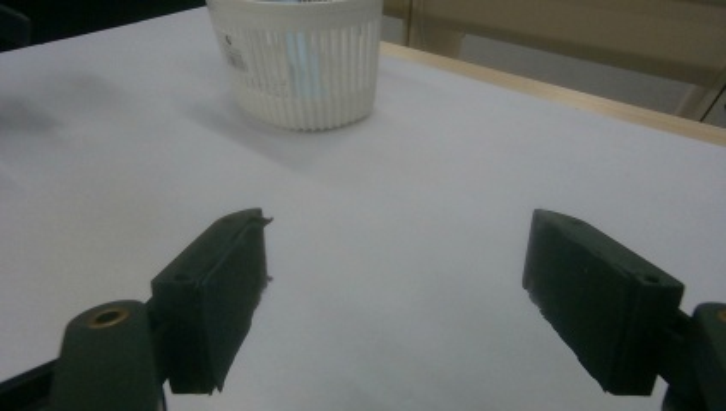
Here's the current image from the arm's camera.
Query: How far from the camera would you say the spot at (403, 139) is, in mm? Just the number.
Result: 314
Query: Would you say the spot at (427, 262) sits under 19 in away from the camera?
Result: Yes.
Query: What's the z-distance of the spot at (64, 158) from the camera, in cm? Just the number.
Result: 29
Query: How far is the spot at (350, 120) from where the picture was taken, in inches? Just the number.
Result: 13
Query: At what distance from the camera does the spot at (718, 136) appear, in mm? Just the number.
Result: 372
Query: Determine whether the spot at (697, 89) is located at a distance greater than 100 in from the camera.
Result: No.
